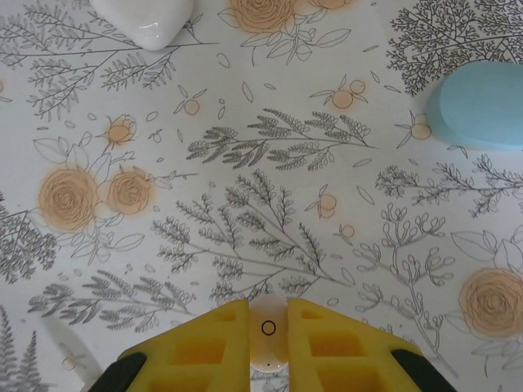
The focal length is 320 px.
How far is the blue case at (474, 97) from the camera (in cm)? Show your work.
Real size ≈ 4.2 cm
Opposite edges: (474, 62), (474, 148)
Size in pixels = 148 - 62 = 86 px
Depth = focal length * real size / size in pixels = 320 * 4.2 / 86 = 15.6 cm
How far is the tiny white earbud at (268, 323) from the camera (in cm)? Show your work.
Real size ≈ 2.2 cm
Opposite edges: (268, 295), (268, 371)
Size in pixels = 371 - 295 = 76 px
Depth = focal length * real size / size in pixels = 320 * 2.2 / 76 = 9.3 cm
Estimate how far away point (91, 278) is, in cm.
19.9
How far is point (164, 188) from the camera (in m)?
0.195
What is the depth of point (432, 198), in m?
0.179
